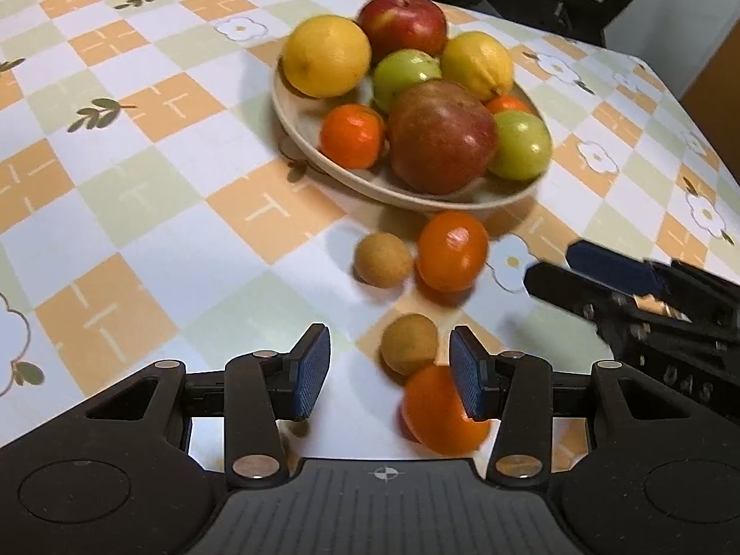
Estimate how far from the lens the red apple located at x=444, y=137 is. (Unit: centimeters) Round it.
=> 22
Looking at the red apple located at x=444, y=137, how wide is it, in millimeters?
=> 61
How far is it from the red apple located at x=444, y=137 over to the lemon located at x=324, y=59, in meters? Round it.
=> 0.09
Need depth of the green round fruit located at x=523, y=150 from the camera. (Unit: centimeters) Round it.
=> 26
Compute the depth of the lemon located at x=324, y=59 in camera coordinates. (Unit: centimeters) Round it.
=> 26
